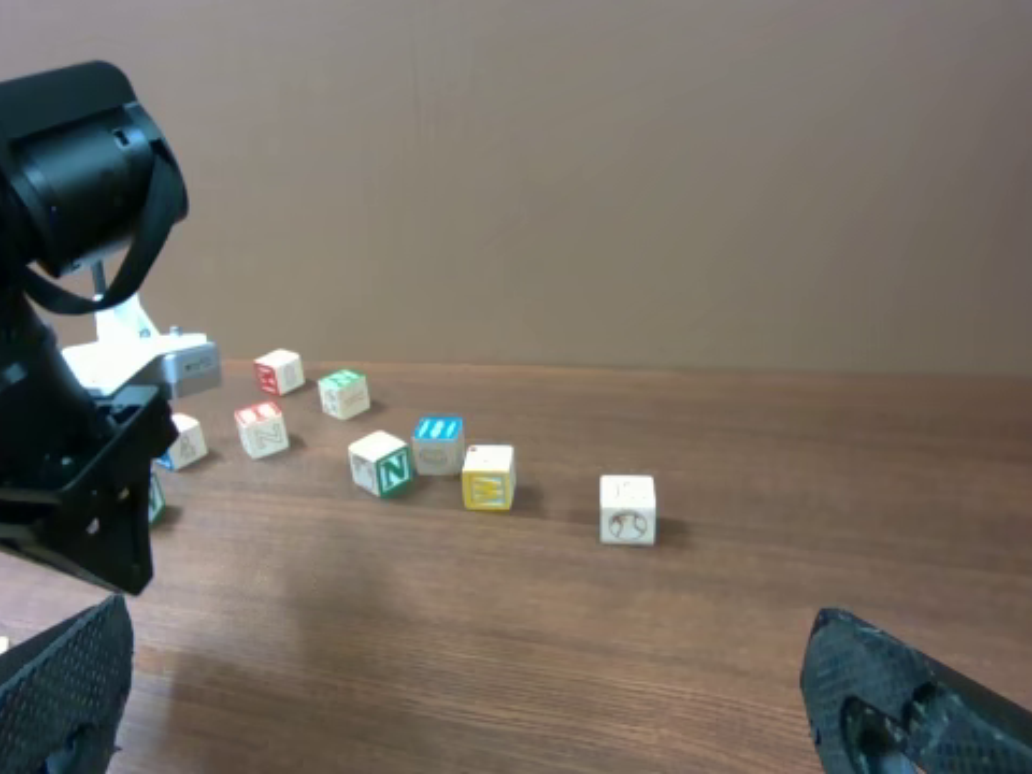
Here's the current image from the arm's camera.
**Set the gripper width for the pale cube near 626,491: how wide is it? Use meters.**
0.030 metres

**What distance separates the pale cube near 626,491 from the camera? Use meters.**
0.398 metres

